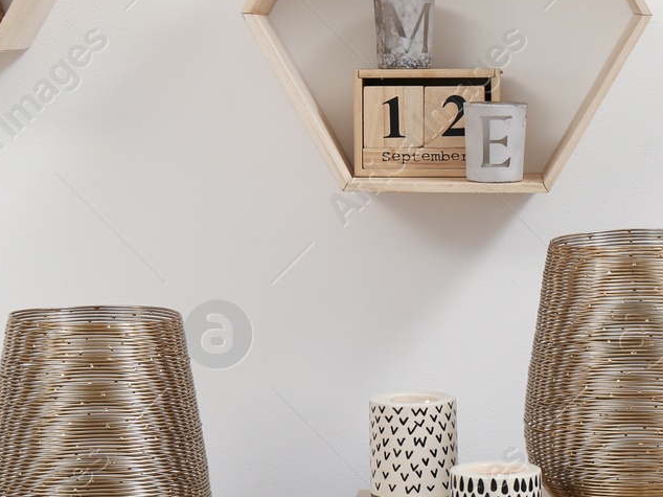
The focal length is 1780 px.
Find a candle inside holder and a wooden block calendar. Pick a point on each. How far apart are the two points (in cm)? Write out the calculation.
Candle inside holder: at (411, 454), depth ≈ 134.8 cm
Wooden block calendar: at (415, 119), depth ≈ 140.7 cm
Gap across the image ≈ 25.3 cm
Depth gap = 140.7 - 134.8 = 5.9 cm
Straight-line distance = √(gap across the image² + depth gap²) = √(25.3² + 5.9²) = 26.0 cm
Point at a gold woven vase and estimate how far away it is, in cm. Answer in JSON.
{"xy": [95, 455], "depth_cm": 124.9}
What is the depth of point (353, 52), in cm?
148.3
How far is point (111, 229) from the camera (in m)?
1.490
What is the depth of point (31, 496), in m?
1.251
